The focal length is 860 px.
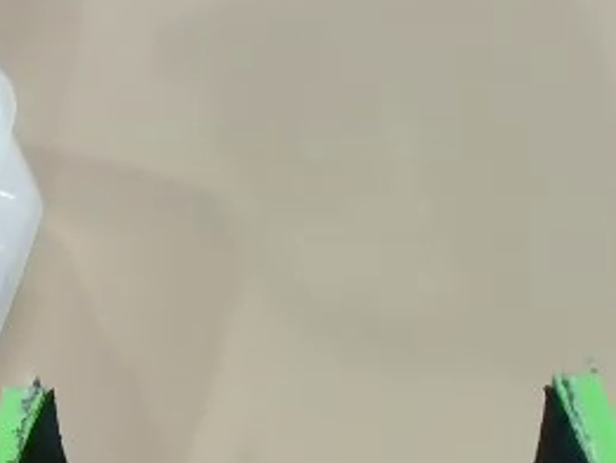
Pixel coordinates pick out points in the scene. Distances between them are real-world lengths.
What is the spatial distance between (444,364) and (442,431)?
0.031m

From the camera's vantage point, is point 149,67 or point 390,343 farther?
point 149,67

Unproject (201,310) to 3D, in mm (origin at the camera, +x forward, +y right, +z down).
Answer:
(406, -51, 38)

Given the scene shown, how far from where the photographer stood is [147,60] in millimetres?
471

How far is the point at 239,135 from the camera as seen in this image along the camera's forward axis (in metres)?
0.444

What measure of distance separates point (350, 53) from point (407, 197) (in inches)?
3.67

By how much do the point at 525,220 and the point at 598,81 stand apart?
9.5cm

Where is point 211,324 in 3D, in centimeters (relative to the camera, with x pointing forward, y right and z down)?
(40.3, -4.6, 4.4)

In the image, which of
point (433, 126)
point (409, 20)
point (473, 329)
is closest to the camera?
point (473, 329)

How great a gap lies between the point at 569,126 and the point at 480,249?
86mm

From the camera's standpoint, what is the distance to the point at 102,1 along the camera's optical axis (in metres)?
0.494

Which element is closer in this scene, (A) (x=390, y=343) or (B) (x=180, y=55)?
(A) (x=390, y=343)

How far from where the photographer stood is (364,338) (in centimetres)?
39.3

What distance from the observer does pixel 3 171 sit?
1.230 ft

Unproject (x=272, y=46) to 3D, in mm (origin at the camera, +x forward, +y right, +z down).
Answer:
(467, -20, -103)

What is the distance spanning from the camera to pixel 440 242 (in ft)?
1.343

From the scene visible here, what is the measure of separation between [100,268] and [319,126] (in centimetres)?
13.4

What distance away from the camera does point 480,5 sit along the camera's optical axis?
1.531ft

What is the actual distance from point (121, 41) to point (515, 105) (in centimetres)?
22.5

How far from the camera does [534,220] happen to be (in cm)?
40.9

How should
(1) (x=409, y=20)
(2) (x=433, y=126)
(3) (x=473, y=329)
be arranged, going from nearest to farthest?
(3) (x=473, y=329) → (2) (x=433, y=126) → (1) (x=409, y=20)

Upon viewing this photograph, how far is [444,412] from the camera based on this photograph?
37.5 cm

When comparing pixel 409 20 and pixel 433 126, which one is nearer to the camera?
pixel 433 126
